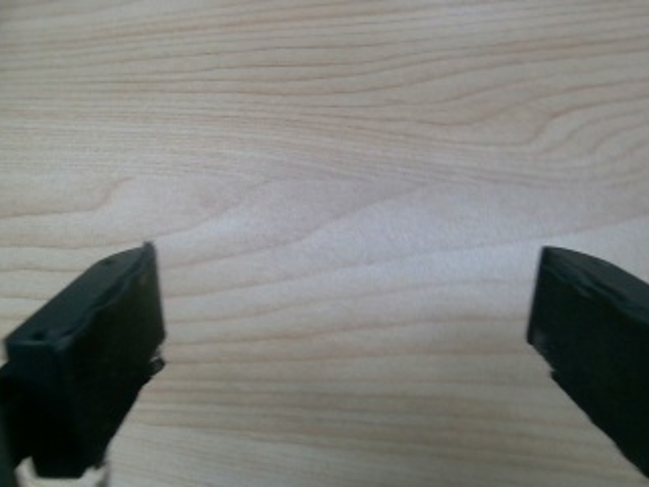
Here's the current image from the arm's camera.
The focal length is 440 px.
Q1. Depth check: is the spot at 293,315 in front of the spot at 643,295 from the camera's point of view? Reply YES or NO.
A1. NO

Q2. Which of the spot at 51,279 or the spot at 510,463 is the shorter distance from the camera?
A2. Measured from the camera, the closer of the spot at 51,279 and the spot at 510,463 is the spot at 510,463.

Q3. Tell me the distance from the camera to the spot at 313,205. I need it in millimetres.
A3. The range from the camera to the spot at 313,205 is 150 mm.

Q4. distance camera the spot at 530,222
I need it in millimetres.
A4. From the lens, the spot at 530,222 is about 139 mm away.

